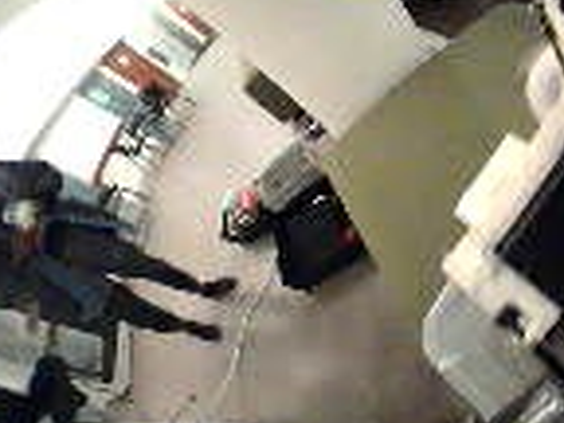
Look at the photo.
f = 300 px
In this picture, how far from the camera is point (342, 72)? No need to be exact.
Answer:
I'd say 101 cm.
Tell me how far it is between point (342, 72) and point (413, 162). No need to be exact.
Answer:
Estimated: 58 cm.
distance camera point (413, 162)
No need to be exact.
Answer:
Estimated at 60 cm.
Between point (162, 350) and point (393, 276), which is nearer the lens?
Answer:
Point (393, 276), by the look of it.
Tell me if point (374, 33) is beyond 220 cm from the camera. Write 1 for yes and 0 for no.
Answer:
0
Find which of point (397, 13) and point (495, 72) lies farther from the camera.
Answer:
The more distant is point (397, 13).
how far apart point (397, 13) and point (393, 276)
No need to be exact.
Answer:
~92 cm
